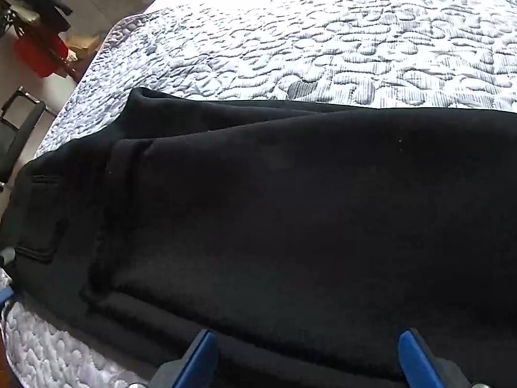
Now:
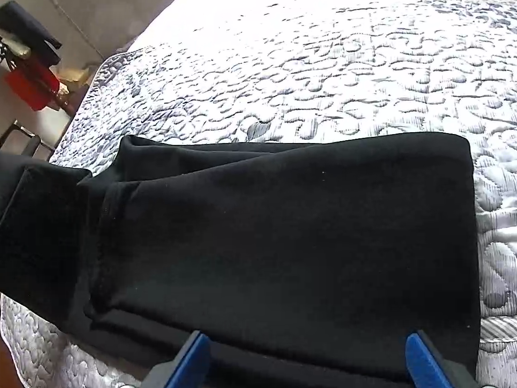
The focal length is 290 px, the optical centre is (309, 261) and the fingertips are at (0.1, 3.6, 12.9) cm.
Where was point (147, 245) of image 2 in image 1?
[158, 216]
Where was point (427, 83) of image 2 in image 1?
[491, 64]
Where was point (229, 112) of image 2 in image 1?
[264, 69]
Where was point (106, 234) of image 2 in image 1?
[111, 202]
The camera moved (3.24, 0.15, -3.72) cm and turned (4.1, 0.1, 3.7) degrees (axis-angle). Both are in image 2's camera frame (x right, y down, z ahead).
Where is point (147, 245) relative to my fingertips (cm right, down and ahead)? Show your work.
In image 1: (158, 216)
Lens distortion: too large to triangulate
Estimated depth ≈ 20.7 cm
Right of the camera ≈ -13.0 cm
Down from the camera ≈ -1.3 cm
Offset = (right, down, depth) − fingertips = (-13.0, -1.3, 20.7) − (0.1, 3.6, 12.9) = (-13.1, -4.9, 7.8) cm
Between the fingers? no
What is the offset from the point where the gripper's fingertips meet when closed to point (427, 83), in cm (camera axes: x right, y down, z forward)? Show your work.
In image 1: (491, 64)
Lens distortion: too large to triangulate
Estimated depth ≈ 20.9 cm
Right of the camera ≈ 10.7 cm
Down from the camera ≈ -16.0 cm
Offset = (right, down, depth) − fingertips = (10.7, -16.0, 20.9) − (0.1, 3.6, 12.9) = (10.6, -19.6, 8.0) cm
Between the fingers? no
